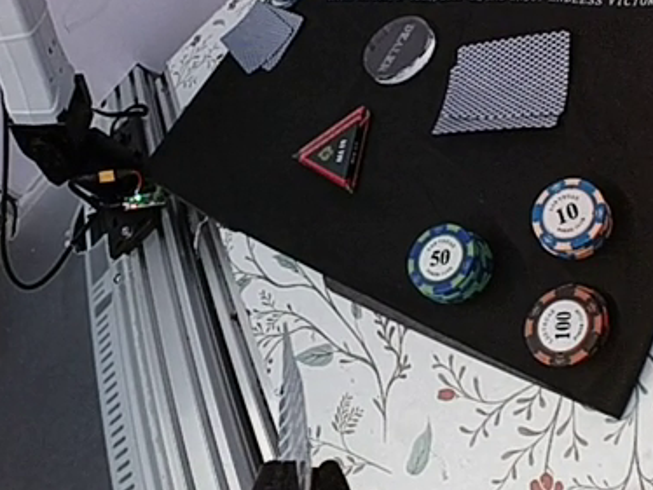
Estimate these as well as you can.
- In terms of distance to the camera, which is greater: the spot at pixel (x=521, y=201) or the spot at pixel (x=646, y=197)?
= spot at pixel (x=521, y=201)
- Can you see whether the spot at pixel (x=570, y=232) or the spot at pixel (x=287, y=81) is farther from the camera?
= spot at pixel (x=287, y=81)
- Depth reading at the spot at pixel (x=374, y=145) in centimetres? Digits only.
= 41.9
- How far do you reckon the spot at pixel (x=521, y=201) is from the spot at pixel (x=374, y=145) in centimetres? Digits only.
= 12.7
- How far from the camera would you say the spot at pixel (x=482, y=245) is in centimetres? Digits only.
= 31.9
